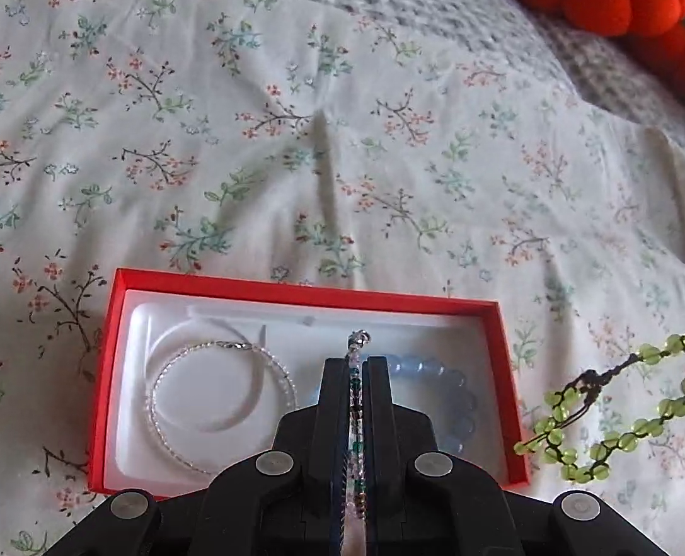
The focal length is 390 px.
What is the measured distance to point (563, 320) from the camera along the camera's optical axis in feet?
0.990

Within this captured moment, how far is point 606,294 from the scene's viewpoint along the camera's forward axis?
1.092 ft

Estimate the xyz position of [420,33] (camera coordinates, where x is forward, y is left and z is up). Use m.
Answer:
(0.395, -0.073, 0.233)

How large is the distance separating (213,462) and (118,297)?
79 mm

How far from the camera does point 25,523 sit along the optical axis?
0.499ft

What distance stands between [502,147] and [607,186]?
13.8cm

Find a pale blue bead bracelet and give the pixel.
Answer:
(445, 378)

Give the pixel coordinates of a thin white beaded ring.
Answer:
(159,393)

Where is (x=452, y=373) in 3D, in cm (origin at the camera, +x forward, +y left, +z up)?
(21.2, -5.2, -4.5)

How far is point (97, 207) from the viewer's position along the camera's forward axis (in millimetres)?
244

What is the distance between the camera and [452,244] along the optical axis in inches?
12.14

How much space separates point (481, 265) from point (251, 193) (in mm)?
160

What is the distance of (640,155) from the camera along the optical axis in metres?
0.454

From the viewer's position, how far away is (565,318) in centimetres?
30.2

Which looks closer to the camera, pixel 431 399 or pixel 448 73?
pixel 431 399

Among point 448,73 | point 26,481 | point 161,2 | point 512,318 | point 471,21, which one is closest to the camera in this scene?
point 26,481

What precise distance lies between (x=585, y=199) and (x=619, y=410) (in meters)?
0.235

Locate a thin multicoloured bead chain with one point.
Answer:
[355,424]

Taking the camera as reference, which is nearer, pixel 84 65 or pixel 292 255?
pixel 292 255

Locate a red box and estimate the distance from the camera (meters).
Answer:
(298,290), 0.199 meters

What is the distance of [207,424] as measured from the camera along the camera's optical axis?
0.182 m
